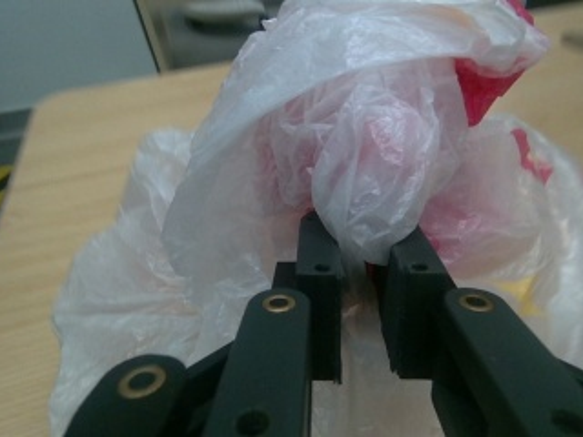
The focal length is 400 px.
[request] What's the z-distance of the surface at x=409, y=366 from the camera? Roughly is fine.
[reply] About 8 cm
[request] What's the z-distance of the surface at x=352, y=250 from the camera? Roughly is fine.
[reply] About 9 cm
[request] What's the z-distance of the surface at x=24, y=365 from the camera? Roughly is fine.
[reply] About 20 cm
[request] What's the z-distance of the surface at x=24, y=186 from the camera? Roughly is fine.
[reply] About 30 cm
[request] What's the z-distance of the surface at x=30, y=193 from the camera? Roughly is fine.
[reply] About 29 cm
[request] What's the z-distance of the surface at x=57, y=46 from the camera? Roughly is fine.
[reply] About 125 cm
